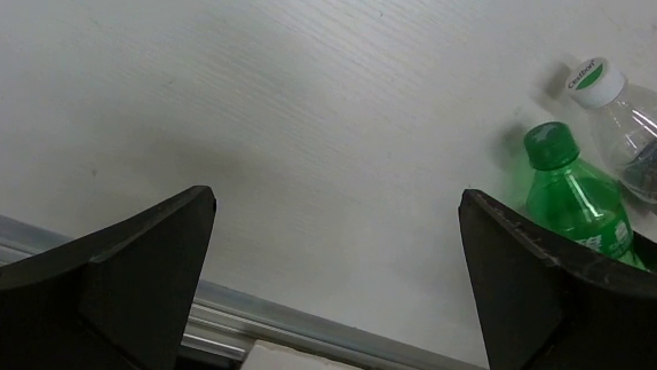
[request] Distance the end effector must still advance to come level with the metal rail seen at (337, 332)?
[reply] Approximately 26 millimeters
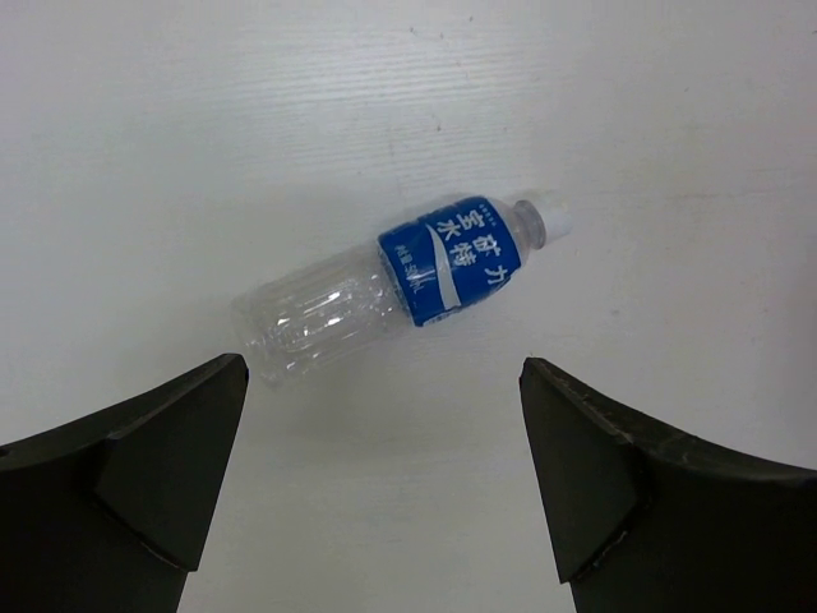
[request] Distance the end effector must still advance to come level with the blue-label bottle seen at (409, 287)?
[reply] Approximately 102 millimeters
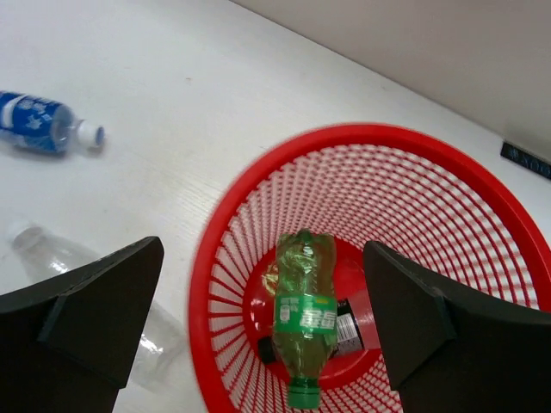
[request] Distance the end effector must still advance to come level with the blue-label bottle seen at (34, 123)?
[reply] Approximately 242 millimeters
